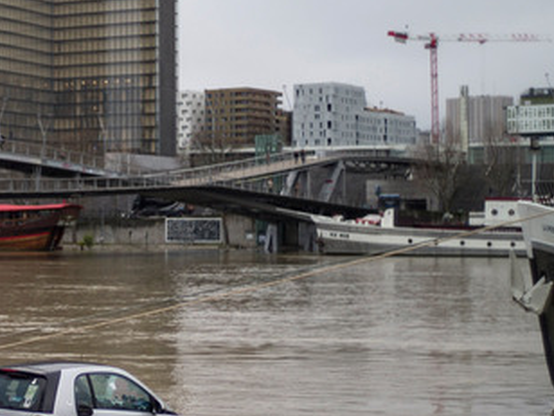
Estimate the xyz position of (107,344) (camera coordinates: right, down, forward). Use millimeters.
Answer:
(-3612, 2924, 28007)

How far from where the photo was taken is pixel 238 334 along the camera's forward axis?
31517mm

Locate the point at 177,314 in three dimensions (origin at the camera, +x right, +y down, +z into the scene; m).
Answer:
(-2.89, 3.08, 38.28)

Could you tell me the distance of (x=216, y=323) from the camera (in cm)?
3480

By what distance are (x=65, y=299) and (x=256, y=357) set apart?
19.0m

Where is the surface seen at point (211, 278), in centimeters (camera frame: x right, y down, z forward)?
(-291, 310, 5851)

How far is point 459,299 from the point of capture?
145 ft

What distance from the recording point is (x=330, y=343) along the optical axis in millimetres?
29509

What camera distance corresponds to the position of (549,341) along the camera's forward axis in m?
20.1

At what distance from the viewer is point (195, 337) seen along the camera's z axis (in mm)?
30512

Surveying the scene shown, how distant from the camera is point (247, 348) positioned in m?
28.0

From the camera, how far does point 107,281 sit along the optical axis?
55724 millimetres

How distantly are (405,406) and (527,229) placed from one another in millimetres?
3208

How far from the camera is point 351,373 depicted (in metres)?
23.6

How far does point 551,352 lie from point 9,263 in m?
58.8
